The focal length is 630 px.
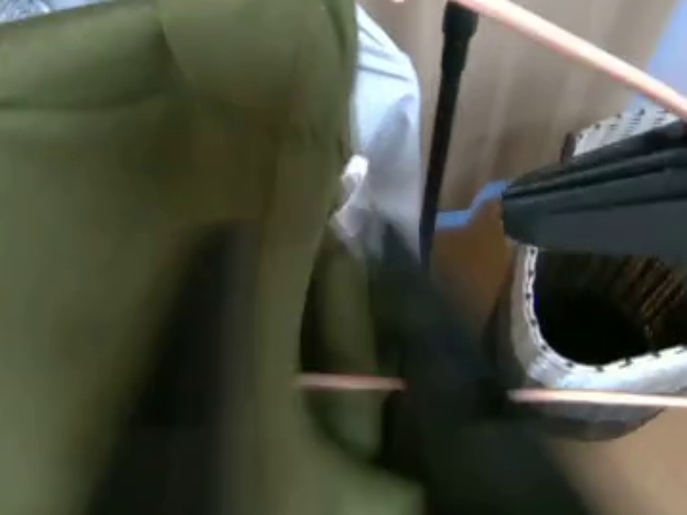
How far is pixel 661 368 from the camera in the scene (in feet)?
2.72

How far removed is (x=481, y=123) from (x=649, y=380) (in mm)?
582

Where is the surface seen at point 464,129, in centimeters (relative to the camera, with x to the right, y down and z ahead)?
(21.9, -24.4, 122.4)

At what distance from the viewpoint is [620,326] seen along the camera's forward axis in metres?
1.28

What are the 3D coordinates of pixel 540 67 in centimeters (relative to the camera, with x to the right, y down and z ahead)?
(35.4, -35.0, 121.2)

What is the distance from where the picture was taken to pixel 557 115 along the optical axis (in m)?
1.38

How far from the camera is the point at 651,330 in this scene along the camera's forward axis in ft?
4.17

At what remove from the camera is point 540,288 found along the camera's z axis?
4.180 ft

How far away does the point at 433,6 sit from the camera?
3.075 ft

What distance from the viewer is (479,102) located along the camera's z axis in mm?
1187

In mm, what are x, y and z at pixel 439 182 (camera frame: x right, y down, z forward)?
(115, -95, 814)

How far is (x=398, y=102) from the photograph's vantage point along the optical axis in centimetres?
40.3

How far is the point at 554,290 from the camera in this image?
128.7 centimetres
